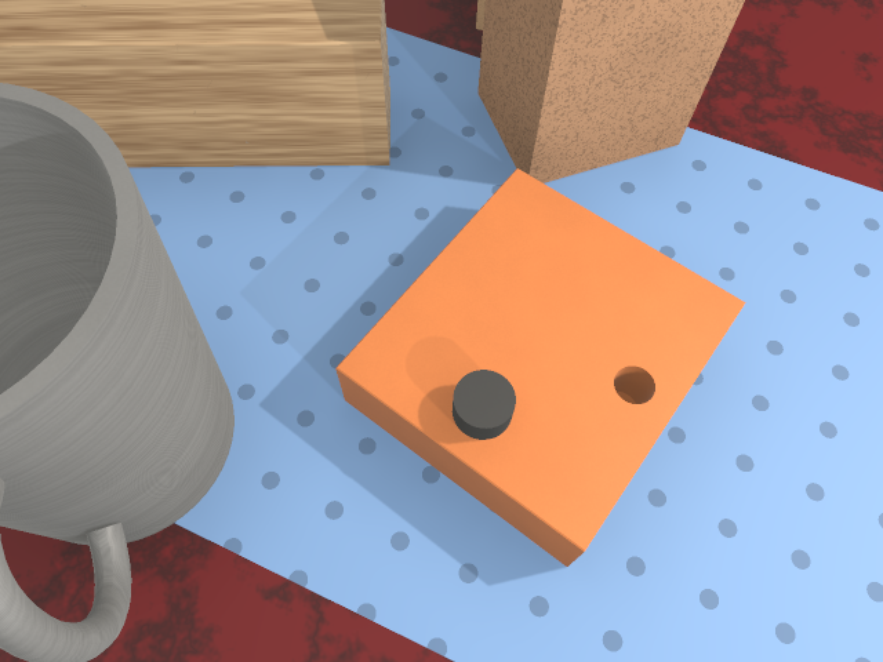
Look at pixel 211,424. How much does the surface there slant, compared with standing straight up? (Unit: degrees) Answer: 4
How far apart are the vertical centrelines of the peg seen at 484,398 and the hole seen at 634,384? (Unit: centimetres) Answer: 5.3
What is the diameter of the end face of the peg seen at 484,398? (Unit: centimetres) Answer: 2.0
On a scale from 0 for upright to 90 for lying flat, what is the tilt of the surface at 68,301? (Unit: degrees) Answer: 4
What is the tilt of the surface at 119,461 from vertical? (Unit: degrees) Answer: 4
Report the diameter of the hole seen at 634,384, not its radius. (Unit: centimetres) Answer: 1.4
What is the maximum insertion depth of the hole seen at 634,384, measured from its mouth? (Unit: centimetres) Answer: 2.4
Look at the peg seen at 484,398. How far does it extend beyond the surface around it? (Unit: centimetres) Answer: 1.1
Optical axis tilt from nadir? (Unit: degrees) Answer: 27
